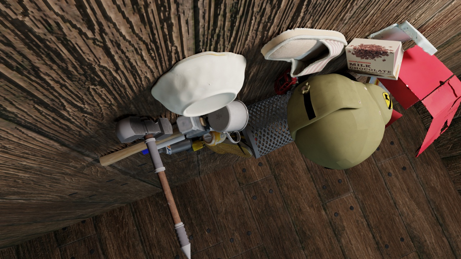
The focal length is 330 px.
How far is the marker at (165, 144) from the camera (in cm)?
100.1
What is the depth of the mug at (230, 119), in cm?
84.2
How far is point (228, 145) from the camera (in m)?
1.13
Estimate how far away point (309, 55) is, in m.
0.64
